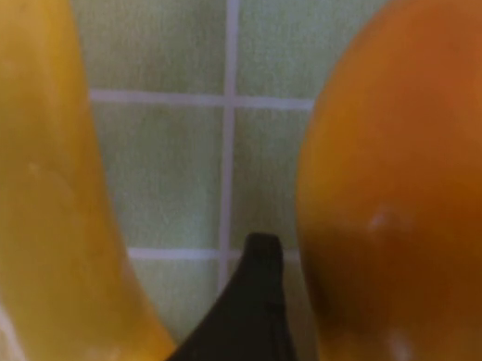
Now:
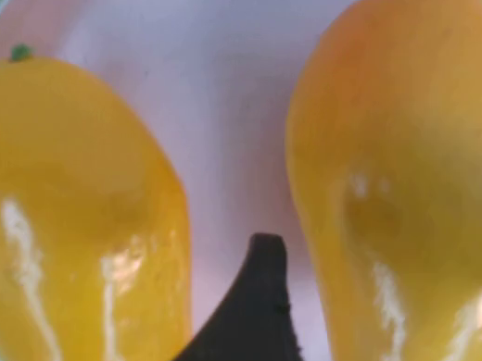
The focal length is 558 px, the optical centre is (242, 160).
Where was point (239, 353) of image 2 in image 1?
on the gripper
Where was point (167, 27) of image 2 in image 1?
out of view
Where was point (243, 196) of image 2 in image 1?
out of view
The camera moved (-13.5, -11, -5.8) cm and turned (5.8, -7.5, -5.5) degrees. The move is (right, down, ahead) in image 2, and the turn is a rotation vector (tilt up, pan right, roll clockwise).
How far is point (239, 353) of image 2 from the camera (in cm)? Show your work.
In image 1: it moves with the camera, so can't triangulate
Depth ~ 7.0 cm
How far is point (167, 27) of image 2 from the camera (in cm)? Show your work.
In image 1: out of view, so can't triangulate
Depth ~ 19.3 cm
